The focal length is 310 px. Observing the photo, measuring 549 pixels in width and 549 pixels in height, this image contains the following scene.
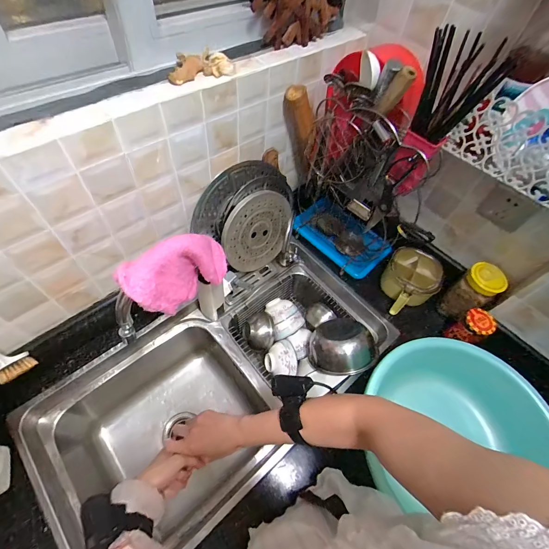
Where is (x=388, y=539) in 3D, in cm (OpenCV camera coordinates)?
(9.9, 23.0, 26.5)

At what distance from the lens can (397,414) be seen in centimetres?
38.4

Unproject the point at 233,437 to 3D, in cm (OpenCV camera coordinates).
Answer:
(-7.4, 29.6, 55.5)

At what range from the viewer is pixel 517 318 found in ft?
2.282

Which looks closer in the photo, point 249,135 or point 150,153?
point 150,153

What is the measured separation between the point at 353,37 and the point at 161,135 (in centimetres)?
47.6

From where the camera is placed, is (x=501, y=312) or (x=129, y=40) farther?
(x=501, y=312)

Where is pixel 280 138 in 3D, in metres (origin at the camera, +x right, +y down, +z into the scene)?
(0.013, -0.315, 0.710)

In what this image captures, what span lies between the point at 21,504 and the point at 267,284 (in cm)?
67.6

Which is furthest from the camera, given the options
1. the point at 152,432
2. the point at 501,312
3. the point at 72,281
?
the point at 152,432

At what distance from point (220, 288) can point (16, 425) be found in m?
0.481

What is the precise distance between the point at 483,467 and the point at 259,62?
663 mm

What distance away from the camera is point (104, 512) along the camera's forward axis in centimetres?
40.7

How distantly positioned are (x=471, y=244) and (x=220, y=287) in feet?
2.434

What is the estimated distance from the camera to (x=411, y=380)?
718 millimetres

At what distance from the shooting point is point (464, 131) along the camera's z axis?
54.0 cm

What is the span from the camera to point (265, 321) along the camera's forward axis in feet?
2.744

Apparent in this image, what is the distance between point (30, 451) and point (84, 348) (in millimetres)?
208

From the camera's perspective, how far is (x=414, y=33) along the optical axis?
1.953ft

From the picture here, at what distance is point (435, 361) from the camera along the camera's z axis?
68.6 cm

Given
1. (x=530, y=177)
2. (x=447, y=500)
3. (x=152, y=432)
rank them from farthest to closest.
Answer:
(x=152, y=432), (x=530, y=177), (x=447, y=500)

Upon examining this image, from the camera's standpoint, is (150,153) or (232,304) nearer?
(150,153)

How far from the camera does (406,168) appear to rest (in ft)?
1.895
